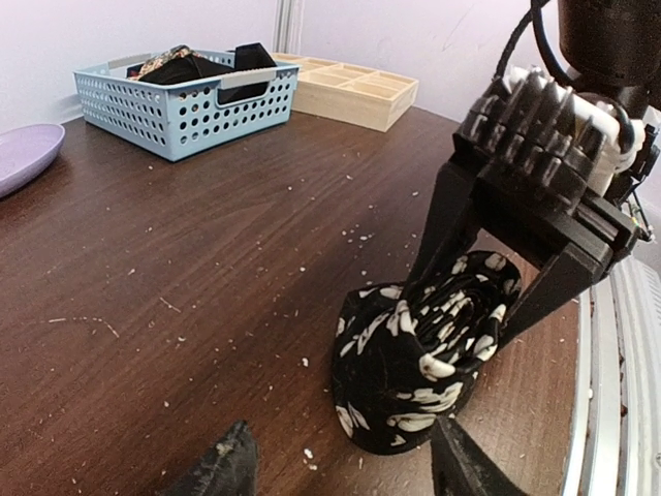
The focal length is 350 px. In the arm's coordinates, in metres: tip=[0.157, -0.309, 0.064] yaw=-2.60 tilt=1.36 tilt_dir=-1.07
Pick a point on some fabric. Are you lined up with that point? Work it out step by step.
Fabric: at (409, 357)
Going straight down, the gripper lands at: (323, 483)
Error right in the picture ≈ 0.021 m
Error up in the picture ≈ 0.028 m
Picture right, in the arm's axes = (cos(yaw), sin(yaw)) = (cos(-2.60), sin(-2.60)) = (-0.857, -0.516)
Picture up, in the arm's axes = (-sin(yaw), cos(yaw)) = (0.516, -0.857)
Move = error right × picture right + error up × picture up = 0.021 × (-0.857, -0.516) + 0.028 × (0.516, -0.857) = (-0.004, -0.035) m
Goal = tip + move = (0.157, -0.309) + (-0.004, -0.035) = (0.153, -0.344) m
Distance to move = √((-0.004)² + (-0.035)²) = 0.035 m
Lined up (within 0.02 m)? 0.035 ≥ 0.02, so no
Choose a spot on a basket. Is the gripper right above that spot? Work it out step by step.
Basket: at (176, 121)
Going straight down, the gripper lands at: (323, 483)
Error right in the picture ≈ -0.164 m
Error up in the picture ≈ 0.270 m
Picture right, in the arm's axes = (cos(yaw), sin(yaw)) = (cos(-2.60), sin(-2.60)) = (-0.857, -0.516)
Picture up, in the arm's axes = (-sin(yaw), cos(yaw)) = (0.516, -0.857)
Move = error right × picture right + error up × picture up = -0.164 × (-0.857, -0.516) + 0.270 × (0.516, -0.857) = (0.280, -0.147) m
Goal = tip + move = (0.157, -0.309) + (0.280, -0.147) = (0.437, -0.456) m
Distance to move = √(0.280² + (-0.147)²) = 0.316 m
Lined up (within 0.02 m)? 0.316 ≥ 0.02, so no
